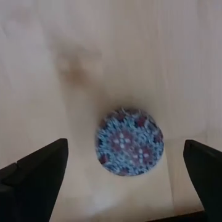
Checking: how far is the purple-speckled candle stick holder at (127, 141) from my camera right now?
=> 17.1 centimeters.
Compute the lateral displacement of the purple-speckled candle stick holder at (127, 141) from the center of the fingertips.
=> 0.8 centimeters right.
